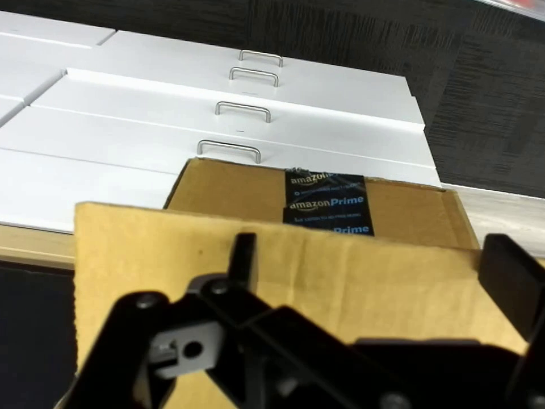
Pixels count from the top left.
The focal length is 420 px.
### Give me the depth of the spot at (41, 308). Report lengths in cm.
About 46.8cm.

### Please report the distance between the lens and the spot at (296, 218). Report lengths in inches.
About 12.6in.

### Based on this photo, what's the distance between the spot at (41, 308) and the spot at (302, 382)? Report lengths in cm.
About 47.3cm.

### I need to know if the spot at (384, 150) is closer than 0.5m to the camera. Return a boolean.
False

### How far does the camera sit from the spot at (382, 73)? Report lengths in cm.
About 112.2cm.

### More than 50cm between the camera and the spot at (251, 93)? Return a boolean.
True

